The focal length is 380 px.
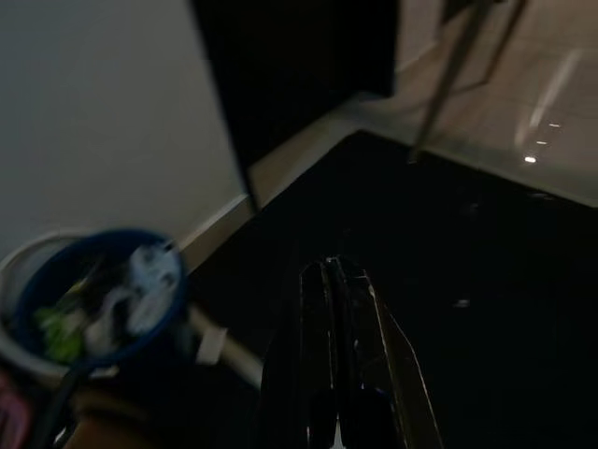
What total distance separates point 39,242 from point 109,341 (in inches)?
9.80

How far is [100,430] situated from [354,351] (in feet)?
2.203

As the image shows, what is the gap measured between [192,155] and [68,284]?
1.269 ft

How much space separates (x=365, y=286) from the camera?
83 millimetres

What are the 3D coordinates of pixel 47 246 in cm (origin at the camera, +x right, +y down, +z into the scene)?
(-50.5, 4.6, 75.0)

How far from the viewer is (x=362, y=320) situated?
75mm

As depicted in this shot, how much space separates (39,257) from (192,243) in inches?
14.44

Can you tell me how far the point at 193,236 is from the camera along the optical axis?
1040 mm

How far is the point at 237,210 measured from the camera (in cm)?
112.0

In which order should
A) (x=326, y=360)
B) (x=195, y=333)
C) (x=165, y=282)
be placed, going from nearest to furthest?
1. (x=326, y=360)
2. (x=165, y=282)
3. (x=195, y=333)

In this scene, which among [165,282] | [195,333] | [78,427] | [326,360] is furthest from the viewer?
[195,333]

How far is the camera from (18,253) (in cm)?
70.5

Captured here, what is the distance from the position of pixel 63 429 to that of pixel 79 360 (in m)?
0.113

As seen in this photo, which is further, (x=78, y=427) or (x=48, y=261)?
(x=48, y=261)

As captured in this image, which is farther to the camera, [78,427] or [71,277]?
[71,277]

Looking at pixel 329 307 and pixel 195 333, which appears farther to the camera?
pixel 195 333

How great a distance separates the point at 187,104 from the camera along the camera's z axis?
85.5 centimetres

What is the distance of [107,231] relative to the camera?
0.781m

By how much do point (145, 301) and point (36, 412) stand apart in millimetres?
221

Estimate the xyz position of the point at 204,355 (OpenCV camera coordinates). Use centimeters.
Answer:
(-23.0, 30.6, 88.3)

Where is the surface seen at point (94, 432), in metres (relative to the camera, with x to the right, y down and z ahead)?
(-0.314, 0.314, 0.573)

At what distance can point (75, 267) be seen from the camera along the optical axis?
76.6 cm

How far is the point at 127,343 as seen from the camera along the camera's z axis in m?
0.680
